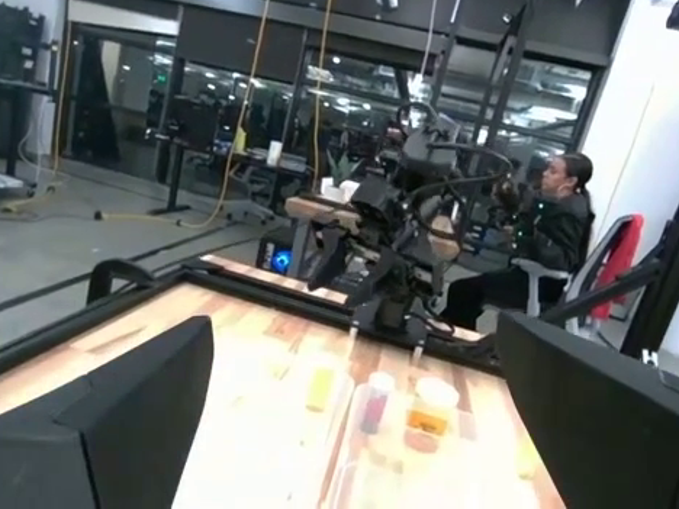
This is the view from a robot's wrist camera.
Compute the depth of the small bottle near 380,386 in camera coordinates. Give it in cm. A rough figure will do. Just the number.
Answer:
50
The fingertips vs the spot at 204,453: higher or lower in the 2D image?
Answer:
higher
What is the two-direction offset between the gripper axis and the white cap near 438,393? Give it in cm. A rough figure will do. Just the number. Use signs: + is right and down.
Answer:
13, 26
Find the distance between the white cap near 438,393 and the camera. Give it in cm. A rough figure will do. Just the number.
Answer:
50
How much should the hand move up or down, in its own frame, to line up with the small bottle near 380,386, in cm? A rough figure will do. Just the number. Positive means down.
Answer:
25
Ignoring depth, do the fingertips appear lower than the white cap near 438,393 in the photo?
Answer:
no
